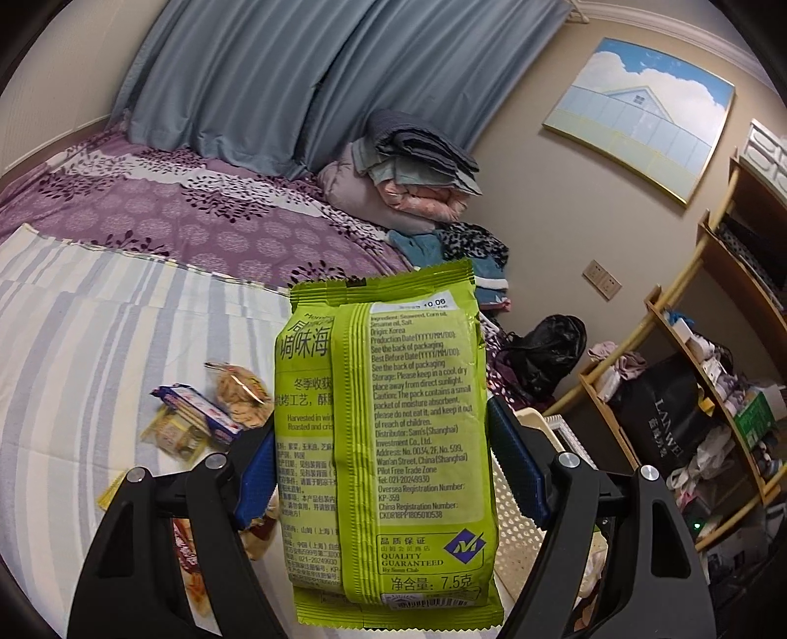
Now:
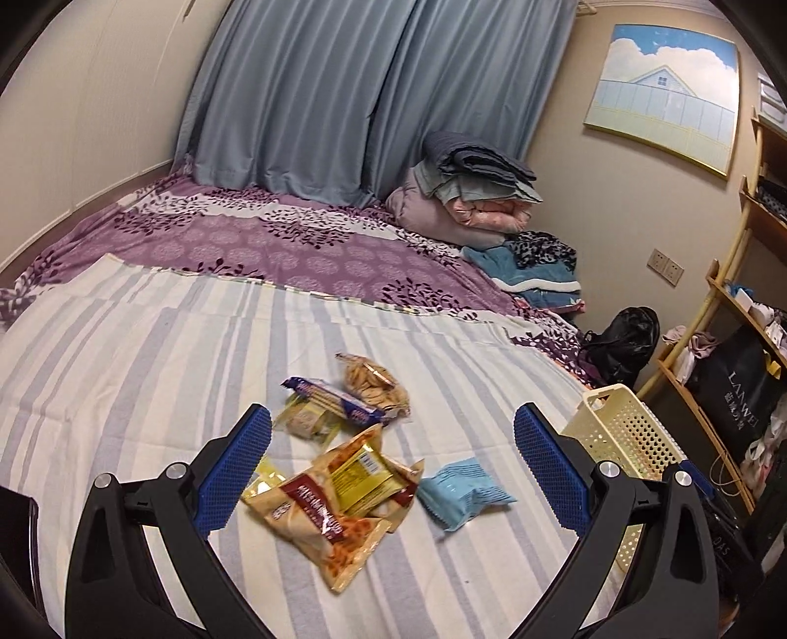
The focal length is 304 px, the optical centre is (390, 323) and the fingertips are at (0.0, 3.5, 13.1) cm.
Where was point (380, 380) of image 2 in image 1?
[248, 395]
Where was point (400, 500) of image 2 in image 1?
[258, 533]
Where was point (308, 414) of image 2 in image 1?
[173, 429]
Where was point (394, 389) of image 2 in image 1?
[263, 406]
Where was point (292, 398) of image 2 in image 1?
[162, 408]
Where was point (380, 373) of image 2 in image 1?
[250, 387]
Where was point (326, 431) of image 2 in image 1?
[194, 446]
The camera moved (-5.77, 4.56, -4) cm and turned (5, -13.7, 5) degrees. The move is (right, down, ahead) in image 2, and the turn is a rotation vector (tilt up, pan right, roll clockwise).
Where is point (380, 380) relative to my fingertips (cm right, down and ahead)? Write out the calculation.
In image 1: (248, 395)
Lens distortion: too large to triangulate
Estimated depth ≈ 34.8 cm
Right of the camera = (x - centre x) × depth / focal length = (380 - 390) × 34.8 / 304 = -1.1 cm
Down from the camera = (y - centre y) × depth / focal length = (380 - 323) × 34.8 / 304 = 6.5 cm
Offset = (right, down, depth) - fingertips = (-1.1, 6.5, 34.8) - (0.0, 3.5, 13.1) = (-1.1, 3.0, 21.7) cm
Would the fingertips close on that exact spot? no
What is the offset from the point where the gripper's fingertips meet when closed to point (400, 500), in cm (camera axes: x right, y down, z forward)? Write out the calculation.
In image 1: (258, 533)
Lens distortion: too large to triangulate
Estimated depth ≈ 23.8 cm
Right of the camera ≈ 0.9 cm
Down from the camera ≈ 15.9 cm
Offset = (right, down, depth) - fingertips = (0.9, 15.9, 23.8) - (0.0, 3.5, 13.1) = (0.9, 12.4, 10.7) cm
Would the fingertips close on that exact spot? no
